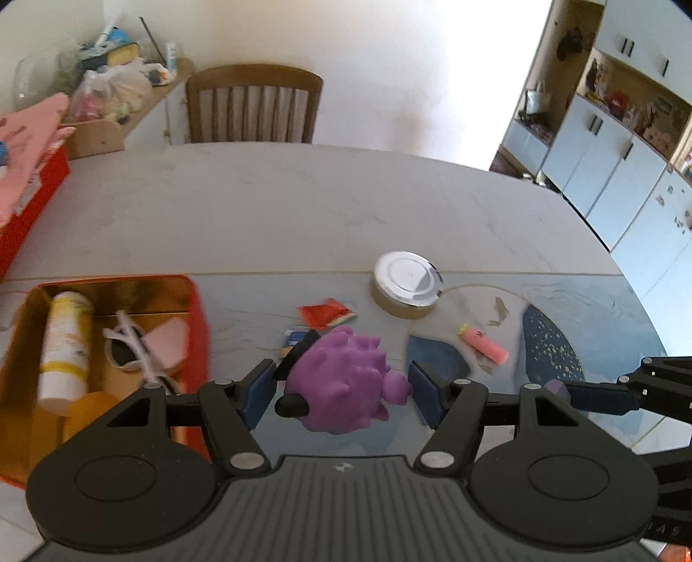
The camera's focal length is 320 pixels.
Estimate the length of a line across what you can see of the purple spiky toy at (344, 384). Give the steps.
Real span ≈ 3.9 cm
Edge pixels: (308, 408), (385, 358)
Span in the image = √((385 − 308)² + (408 − 358)²) = 92 px
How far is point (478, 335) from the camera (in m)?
0.311
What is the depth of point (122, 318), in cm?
24.3
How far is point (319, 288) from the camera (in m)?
0.337
